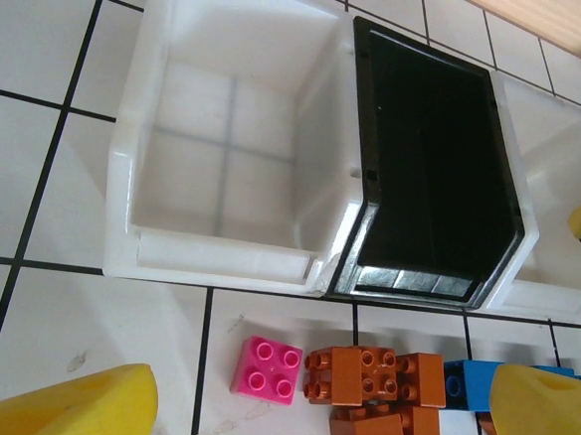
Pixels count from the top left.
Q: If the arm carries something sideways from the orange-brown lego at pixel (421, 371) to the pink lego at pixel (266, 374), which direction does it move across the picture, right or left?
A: Left
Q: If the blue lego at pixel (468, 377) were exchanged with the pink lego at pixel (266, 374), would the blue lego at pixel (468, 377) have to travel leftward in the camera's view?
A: Yes
